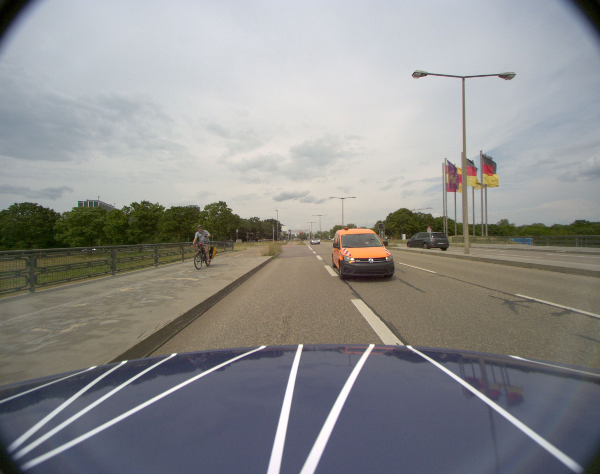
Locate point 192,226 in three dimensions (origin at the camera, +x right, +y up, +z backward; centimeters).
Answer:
(-2571, 312, -4995)

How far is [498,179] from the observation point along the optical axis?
1844 inches

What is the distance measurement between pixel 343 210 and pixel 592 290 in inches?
1643

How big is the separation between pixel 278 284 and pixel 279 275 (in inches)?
69.2

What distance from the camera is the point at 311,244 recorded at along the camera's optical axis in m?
45.4

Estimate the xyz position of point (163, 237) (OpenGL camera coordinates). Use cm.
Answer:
(-5169, 64, -7899)

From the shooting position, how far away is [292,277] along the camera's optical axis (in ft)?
28.8

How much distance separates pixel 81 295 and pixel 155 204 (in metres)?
61.9

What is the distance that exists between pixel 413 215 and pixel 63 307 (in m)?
88.8

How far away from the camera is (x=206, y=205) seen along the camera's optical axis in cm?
4706

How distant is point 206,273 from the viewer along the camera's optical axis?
348 inches

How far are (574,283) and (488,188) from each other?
2163 inches

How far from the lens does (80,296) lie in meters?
5.51

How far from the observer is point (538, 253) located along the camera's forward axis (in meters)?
18.4

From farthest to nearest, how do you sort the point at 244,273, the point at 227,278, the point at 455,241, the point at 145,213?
1. the point at 145,213
2. the point at 455,241
3. the point at 244,273
4. the point at 227,278

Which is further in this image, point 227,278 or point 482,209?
point 482,209

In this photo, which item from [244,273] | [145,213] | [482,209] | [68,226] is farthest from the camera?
[68,226]

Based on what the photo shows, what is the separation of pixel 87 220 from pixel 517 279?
7183 cm

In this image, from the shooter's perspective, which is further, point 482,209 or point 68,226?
point 68,226

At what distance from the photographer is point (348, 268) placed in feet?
25.7

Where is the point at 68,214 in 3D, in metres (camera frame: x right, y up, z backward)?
(-56.40, 6.04, -51.00)

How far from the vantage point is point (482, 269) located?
30.9 feet
